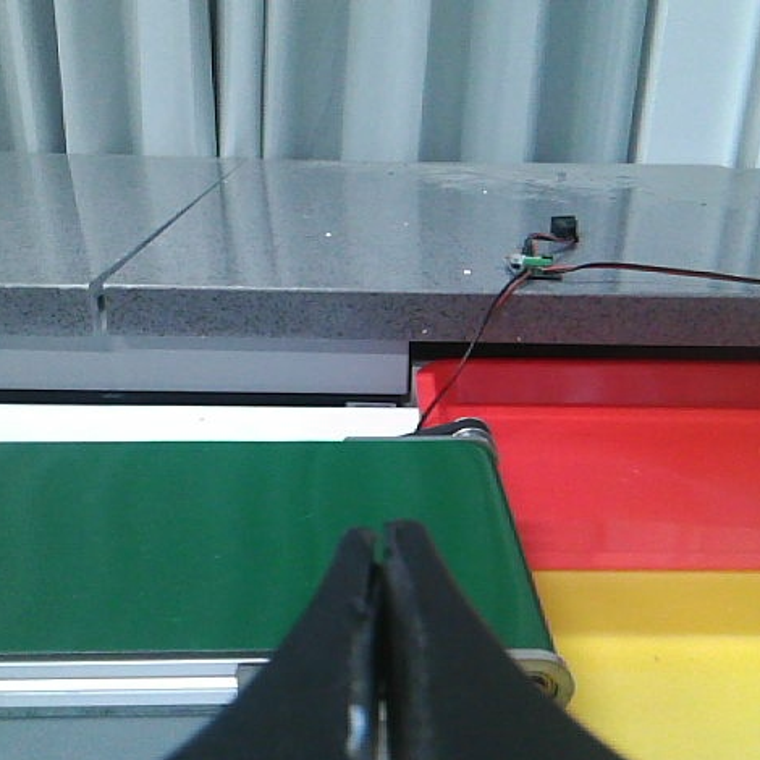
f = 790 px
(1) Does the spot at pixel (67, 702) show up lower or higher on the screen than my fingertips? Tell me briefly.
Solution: In the photo, the spot at pixel (67, 702) appears lower than the fingertips.
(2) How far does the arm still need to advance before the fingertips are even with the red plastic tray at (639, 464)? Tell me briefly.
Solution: Approximately 371 millimeters.
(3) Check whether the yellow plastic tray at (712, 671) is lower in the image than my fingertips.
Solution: Yes.
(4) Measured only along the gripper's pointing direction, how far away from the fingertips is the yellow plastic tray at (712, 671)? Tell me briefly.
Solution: Roughly 190 millimeters ahead of the tips.
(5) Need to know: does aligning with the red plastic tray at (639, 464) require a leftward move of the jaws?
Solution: no
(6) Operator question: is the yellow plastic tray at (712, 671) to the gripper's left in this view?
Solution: no
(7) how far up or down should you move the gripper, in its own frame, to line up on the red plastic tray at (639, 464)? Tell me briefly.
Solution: Go 171 millimeters down.
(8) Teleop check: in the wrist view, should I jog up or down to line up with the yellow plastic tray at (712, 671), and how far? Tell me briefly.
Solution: Approximately 180 millimeters down.
